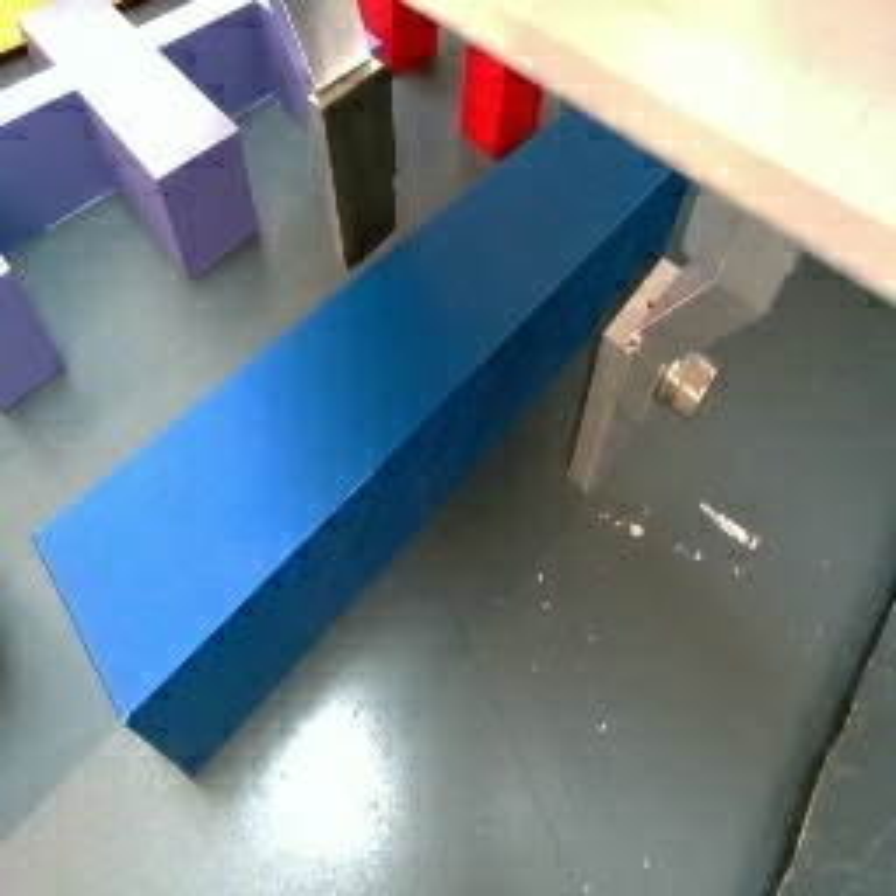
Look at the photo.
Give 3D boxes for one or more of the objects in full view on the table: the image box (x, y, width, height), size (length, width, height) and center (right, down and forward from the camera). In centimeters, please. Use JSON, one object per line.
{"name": "blue rectangular block", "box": [35, 116, 647, 658], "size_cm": [18.4, 3.9, 3.7], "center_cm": [-0.3, -1.6, 15.2]}

